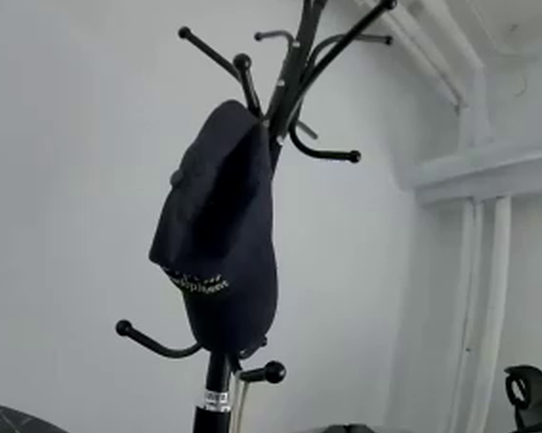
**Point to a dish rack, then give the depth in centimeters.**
This photo doesn't show any dish rack.

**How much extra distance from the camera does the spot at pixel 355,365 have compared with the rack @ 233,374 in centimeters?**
88 centimetres.

